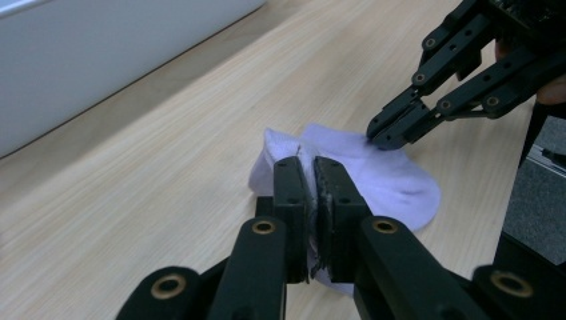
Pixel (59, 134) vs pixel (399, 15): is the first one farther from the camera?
no
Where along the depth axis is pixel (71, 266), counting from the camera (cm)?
14.7 centimeters
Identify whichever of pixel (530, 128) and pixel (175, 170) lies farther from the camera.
pixel (530, 128)
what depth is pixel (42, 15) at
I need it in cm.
14.0 centimeters
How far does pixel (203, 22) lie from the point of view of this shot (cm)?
23.3 centimeters
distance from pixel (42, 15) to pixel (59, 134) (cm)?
7.7 centimeters
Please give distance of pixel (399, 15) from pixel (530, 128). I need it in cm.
17.7 centimeters
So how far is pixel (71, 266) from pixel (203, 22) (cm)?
19.2 centimeters
